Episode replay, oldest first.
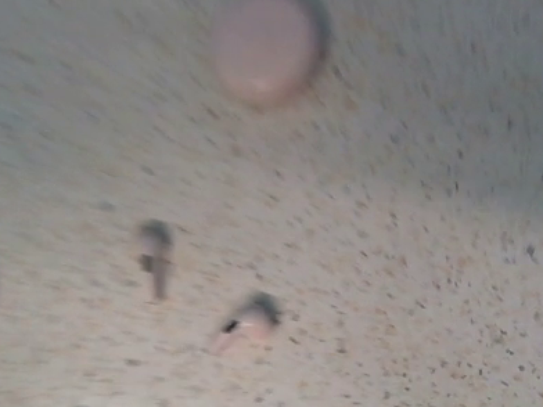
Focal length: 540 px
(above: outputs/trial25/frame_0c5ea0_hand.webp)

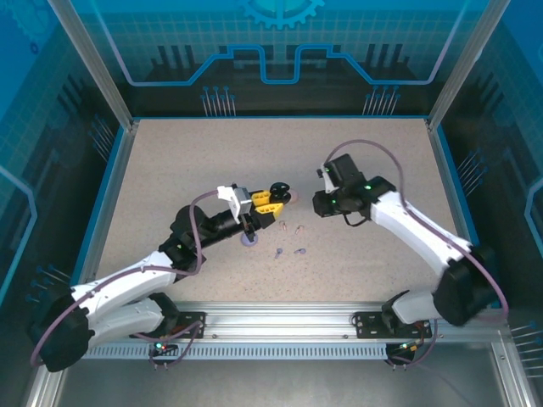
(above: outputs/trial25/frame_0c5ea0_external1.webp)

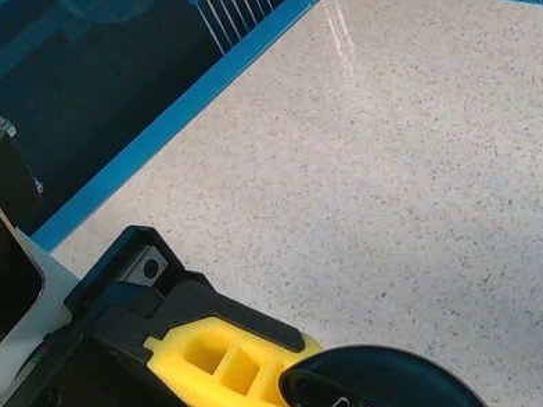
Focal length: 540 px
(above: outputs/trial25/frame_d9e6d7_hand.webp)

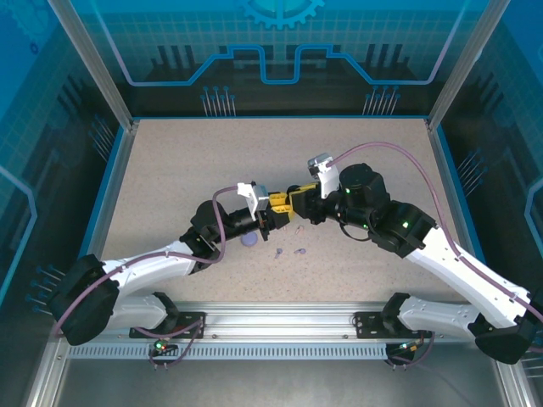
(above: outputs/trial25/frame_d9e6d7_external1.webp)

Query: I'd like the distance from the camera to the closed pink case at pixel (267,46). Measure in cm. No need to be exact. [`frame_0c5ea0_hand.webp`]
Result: 23 centimeters.
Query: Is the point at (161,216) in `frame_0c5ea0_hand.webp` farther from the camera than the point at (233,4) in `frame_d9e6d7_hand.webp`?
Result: No.
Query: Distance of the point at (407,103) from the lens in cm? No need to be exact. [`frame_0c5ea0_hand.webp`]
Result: 23 centimeters.
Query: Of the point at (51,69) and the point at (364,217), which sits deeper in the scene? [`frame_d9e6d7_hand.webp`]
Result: The point at (51,69).
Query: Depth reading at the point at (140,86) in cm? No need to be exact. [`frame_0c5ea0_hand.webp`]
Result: 27 centimeters.
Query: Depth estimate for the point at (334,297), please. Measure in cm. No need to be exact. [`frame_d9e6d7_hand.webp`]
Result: 49 centimeters.
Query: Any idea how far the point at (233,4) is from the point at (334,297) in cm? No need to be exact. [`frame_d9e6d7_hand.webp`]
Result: 52 centimeters.
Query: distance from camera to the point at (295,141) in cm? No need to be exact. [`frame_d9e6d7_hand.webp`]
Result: 64 centimeters.
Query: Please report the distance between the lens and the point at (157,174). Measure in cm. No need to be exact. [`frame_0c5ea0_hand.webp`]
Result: 26 centimeters.
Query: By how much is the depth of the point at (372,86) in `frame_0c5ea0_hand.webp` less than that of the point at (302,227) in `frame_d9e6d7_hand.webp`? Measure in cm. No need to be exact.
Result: 32 centimeters.
